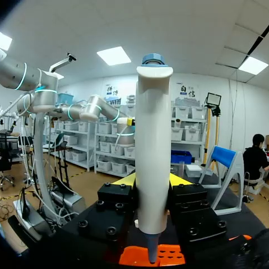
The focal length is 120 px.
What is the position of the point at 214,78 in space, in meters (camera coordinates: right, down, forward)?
(1.965, -1.443, 2.234)

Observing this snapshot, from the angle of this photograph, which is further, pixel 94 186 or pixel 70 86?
pixel 70 86

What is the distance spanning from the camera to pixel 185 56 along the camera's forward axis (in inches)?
71.23

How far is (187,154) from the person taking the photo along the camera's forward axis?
7.297ft

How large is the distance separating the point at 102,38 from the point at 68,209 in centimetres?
250.9

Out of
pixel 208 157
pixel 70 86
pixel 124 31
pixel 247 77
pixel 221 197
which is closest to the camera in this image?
pixel 221 197

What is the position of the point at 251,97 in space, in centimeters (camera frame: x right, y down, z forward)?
(306.8, -100.4, 186.0)

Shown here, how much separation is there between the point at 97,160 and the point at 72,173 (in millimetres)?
714

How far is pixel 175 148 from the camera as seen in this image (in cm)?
260.4

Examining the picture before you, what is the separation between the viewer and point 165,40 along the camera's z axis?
1.477m

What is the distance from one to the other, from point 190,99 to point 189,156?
1365 mm

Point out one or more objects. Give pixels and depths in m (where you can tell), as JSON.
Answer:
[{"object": "pipette", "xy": [153, 157], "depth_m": 0.076}, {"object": "bin", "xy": [167, 255]}]

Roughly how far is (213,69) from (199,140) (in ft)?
5.604

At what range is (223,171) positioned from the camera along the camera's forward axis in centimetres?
214.2

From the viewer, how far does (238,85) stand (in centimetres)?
200.9

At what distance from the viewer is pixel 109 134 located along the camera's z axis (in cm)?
258.8

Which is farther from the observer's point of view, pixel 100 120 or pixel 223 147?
pixel 100 120

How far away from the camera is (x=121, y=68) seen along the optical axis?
2.709 meters
